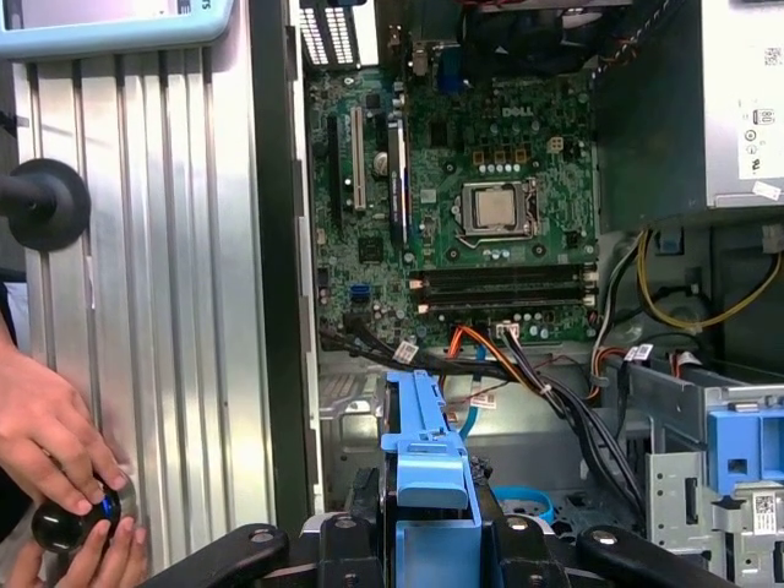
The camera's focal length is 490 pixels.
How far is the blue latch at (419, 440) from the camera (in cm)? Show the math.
Real size ≈ 2.4 cm
Edge pixels: (381, 442), (459, 439)
Apparent size = √((459 - 381)² + (442 - 439)²) = 78 px
Distance from the camera = focal length · real size / apparent size = 490 · 2.4 / 78 = 15.1 cm
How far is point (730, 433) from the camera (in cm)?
27.1
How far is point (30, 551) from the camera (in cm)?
39.8
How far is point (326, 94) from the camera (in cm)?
41.8
